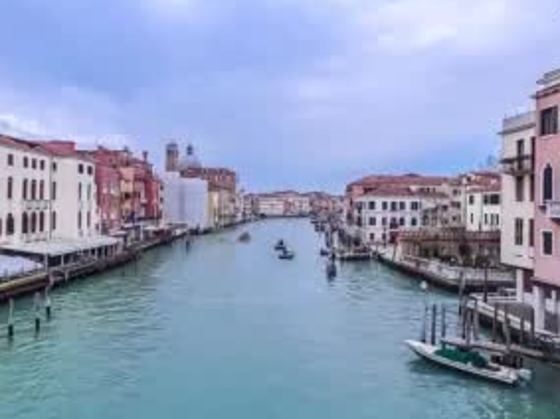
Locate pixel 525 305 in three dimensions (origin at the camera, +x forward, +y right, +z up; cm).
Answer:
(2609, 1030, -406)

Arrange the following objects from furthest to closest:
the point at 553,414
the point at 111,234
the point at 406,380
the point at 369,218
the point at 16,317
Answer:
1. the point at 369,218
2. the point at 111,234
3. the point at 16,317
4. the point at 406,380
5. the point at 553,414

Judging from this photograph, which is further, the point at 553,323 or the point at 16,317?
the point at 16,317

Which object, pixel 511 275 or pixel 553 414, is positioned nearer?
pixel 553 414

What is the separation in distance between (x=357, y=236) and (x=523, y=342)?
55.7 metres

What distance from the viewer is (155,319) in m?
27.7

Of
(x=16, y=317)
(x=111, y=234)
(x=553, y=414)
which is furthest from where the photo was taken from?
(x=111, y=234)

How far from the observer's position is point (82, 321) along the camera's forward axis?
26464 millimetres

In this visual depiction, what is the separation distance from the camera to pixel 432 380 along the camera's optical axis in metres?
18.8

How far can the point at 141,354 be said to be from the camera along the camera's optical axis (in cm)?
2100

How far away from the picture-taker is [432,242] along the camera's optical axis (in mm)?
48476

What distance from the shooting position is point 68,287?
120ft

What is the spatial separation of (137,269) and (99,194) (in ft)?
36.6

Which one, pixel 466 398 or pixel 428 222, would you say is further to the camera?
pixel 428 222

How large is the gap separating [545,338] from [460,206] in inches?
1950

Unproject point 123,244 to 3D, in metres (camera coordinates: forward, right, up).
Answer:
(55.88, -15.06, -3.31)

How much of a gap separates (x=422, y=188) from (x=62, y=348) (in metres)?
62.1

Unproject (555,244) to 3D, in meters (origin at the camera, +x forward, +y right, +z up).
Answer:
(19.45, 8.59, -1.08)

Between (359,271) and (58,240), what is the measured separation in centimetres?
2423

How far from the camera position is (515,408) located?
16.4m

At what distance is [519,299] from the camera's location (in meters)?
26.7

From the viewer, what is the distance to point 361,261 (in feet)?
191

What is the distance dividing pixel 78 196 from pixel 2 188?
11.6 m
